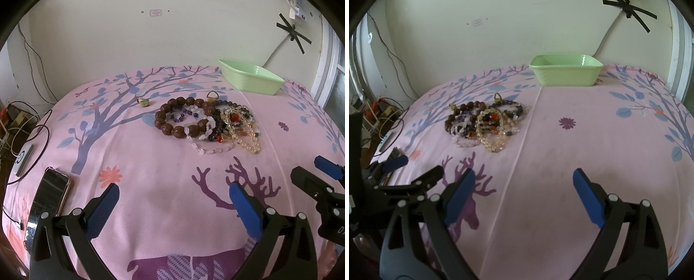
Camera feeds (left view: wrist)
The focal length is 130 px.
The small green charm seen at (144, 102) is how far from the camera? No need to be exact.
Maybe 24 centimeters.
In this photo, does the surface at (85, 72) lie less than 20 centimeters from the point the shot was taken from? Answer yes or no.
no
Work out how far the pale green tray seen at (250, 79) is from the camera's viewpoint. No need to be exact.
About 24 centimeters.
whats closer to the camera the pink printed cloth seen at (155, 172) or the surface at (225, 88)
Going with the pink printed cloth seen at (155, 172).
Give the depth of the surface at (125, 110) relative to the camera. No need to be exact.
24 centimeters.
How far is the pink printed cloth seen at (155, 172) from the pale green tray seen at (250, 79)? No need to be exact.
Approximately 29 centimeters.
